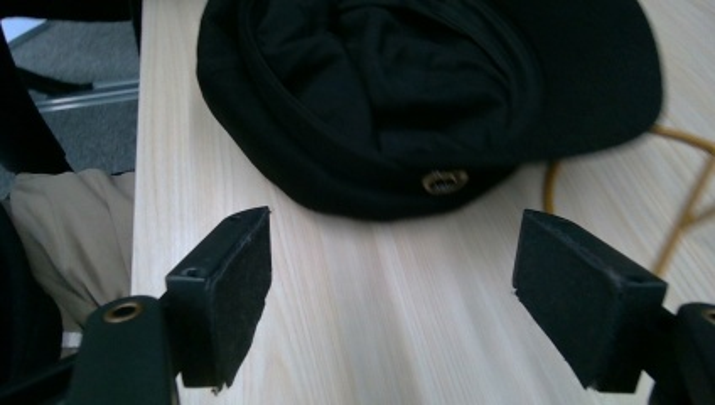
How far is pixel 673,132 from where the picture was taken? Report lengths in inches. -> Somewhere near 10.4 in.
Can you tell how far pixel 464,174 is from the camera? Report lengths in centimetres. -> I'd say 19.6 cm.
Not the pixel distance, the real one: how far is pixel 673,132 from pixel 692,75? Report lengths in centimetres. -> Roughly 7.2 cm.
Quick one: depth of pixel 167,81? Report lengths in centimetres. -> 27.1 cm, roughly.
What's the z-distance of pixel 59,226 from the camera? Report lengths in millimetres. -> The camera is 313 mm from pixel 59,226.
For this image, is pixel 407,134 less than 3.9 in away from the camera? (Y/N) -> N
